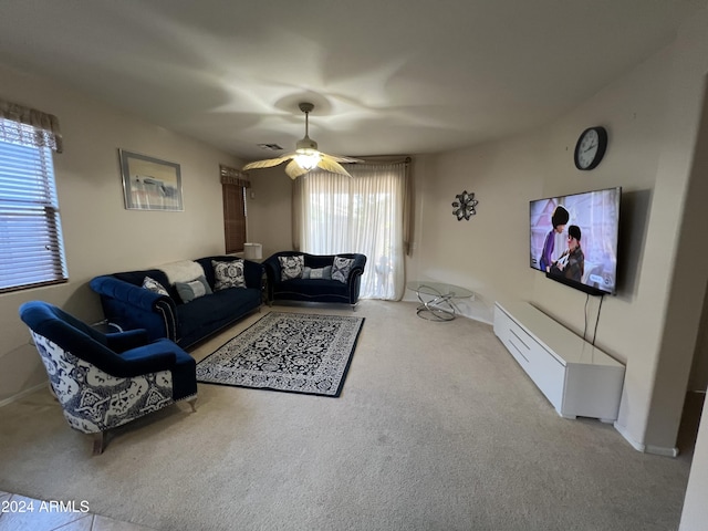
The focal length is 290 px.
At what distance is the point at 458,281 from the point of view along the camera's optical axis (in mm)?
4516

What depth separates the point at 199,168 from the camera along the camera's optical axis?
4191 mm

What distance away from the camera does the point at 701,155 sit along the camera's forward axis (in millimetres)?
1509

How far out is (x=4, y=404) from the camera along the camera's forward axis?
7.10ft

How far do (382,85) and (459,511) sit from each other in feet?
9.34

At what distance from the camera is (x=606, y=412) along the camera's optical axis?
2.03 m

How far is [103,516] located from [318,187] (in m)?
4.67

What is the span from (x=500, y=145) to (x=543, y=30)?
2308 mm

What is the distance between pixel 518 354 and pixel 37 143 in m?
4.54

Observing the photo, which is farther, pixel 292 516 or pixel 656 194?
pixel 656 194

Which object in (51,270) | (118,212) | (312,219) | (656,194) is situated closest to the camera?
(656,194)

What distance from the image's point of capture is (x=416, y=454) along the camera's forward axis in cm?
176

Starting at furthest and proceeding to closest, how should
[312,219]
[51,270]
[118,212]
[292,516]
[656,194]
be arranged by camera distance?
[312,219], [118,212], [51,270], [656,194], [292,516]

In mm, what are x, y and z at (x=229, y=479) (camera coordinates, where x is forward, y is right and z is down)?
(1574, -678, 1166)

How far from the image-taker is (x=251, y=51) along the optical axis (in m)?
1.91

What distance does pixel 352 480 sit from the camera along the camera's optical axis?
1577mm

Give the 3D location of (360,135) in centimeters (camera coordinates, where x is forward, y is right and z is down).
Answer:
(375, 8, -169)

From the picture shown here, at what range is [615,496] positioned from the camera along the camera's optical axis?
1.50 m

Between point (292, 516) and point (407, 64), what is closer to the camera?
point (292, 516)

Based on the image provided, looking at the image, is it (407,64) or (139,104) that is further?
(139,104)

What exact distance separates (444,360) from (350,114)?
271 cm

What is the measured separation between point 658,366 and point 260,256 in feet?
15.7

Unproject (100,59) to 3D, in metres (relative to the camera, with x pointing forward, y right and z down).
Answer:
(2.02, -1.77, -1.44)
